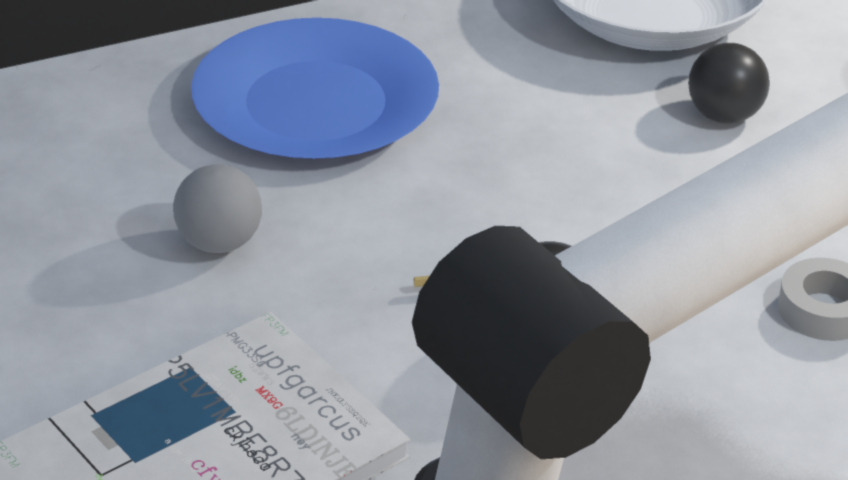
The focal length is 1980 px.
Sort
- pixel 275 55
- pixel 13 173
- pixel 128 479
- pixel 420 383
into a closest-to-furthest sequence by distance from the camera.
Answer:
pixel 128 479, pixel 420 383, pixel 13 173, pixel 275 55

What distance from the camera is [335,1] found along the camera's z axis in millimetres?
1516

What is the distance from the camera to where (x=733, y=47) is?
54.13 inches

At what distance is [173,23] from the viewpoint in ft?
5.636

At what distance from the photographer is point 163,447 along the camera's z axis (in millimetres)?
1119

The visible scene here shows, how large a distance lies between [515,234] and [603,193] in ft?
2.166

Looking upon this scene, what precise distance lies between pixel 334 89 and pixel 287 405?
1.109ft

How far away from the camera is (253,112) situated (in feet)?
4.570

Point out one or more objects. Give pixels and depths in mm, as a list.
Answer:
- ball (217, 208): 1239 mm

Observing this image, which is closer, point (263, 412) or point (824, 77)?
point (263, 412)

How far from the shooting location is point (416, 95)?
1398mm

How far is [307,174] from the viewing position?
1.345 m

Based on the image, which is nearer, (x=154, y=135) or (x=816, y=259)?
(x=816, y=259)

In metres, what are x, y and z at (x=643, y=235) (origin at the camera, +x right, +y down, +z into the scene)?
(0.075, -0.002, 0.682)

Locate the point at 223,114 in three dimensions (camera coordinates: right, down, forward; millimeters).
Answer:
(-139, -87, 1375)

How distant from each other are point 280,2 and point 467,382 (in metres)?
1.124

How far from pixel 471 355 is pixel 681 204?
3.76 inches

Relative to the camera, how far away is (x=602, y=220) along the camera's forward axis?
1.313 metres
